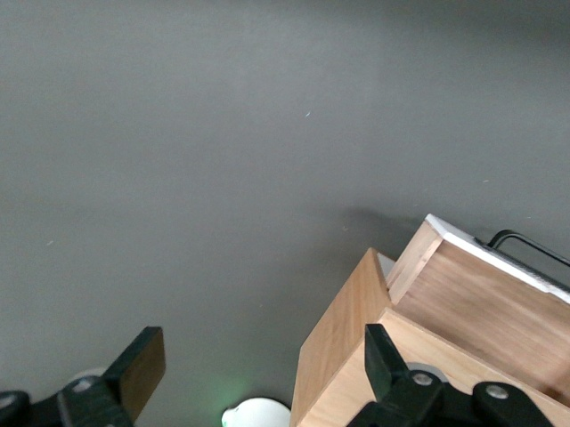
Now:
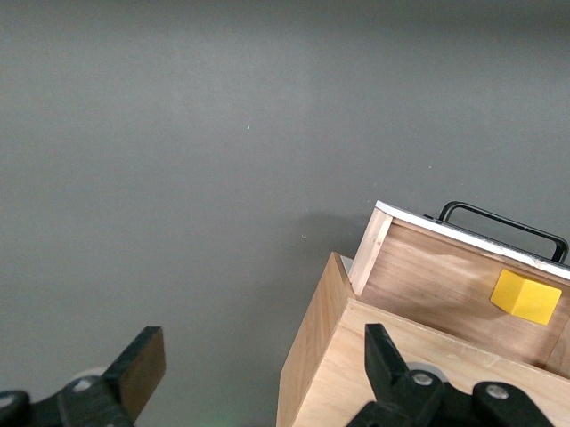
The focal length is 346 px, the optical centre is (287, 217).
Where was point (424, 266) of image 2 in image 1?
[462, 284]
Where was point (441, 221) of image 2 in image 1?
[491, 248]
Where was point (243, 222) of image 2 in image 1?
[288, 206]
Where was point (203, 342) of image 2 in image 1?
[234, 308]
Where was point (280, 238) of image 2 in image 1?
[322, 227]
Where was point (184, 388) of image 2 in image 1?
[211, 345]
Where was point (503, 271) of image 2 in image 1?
[544, 305]
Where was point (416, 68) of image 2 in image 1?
[495, 75]
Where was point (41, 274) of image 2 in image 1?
[94, 224]
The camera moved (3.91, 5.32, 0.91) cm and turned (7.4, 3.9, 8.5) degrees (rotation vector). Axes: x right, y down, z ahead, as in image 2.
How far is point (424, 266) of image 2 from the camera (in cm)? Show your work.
Same point in image 1: (462, 284)
Lens distortion: small
With the camera's turn undone = (462, 284) rotated by (-7.4, -3.9, -8.5) degrees = (449, 303)
Shift in y = 303 − 266 = 37 px
Pixels from centre = 303 − 217 = 86 px
Depth = (focal length × move down − pixels from centre × move ahead) ÷ shift = (346 × 5.32 − 86 × 0.91) ÷ 37 = (1840.72 − 78.26) ÷ 37 = 1762.46 ÷ 37 = 47.6 cm
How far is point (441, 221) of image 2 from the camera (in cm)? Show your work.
Same point in image 1: (491, 248)
Lens distortion: small
With the camera's turn undone = (491, 248) rotated by (-7.4, -3.9, -8.5) degrees = (469, 263)
Shift in y = 263 − 221 = 42 px
Pixels from centre = 263 − 217 = 46 px
Depth = (focal length × move down − pixels from centre × move ahead) ÷ shift = (346 × 5.32 − 46 × 0.91) ÷ 42 = (1840.72 − 41.86) ÷ 42 = 1798.86 ÷ 42 = 42.8 cm
